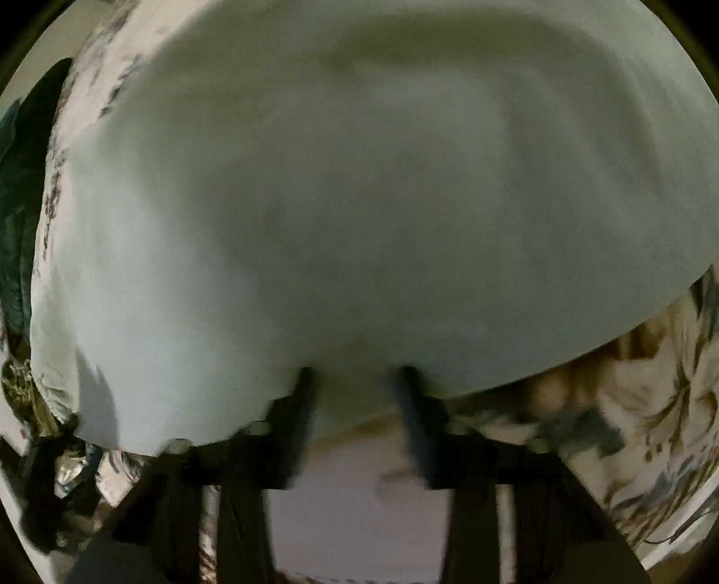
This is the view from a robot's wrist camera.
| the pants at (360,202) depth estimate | 9.6 cm. |
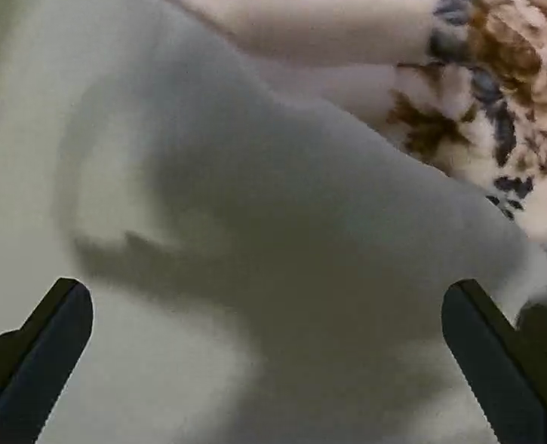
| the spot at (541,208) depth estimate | 24.1 cm. |
